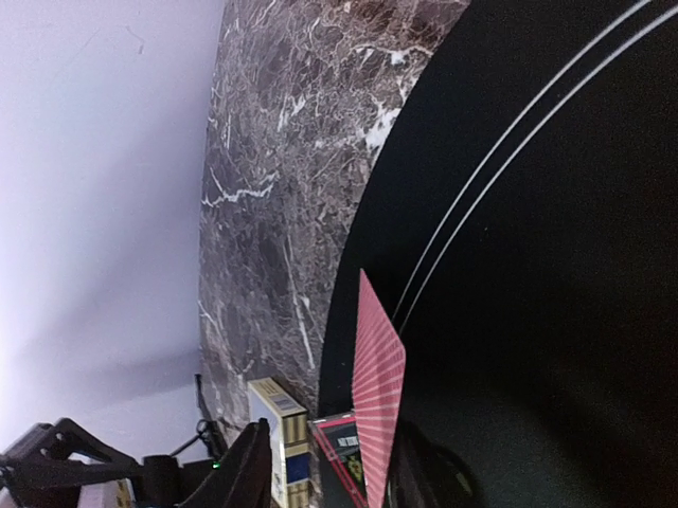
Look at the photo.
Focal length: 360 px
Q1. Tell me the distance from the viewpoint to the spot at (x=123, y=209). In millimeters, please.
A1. 487 millimeters

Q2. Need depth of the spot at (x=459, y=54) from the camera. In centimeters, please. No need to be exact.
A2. 11 centimeters

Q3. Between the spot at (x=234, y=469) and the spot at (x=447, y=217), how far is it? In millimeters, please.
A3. 99 millimeters

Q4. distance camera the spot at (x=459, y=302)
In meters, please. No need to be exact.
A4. 0.12 meters

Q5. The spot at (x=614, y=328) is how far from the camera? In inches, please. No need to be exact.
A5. 3 inches

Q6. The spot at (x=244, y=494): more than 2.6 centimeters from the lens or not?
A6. Yep

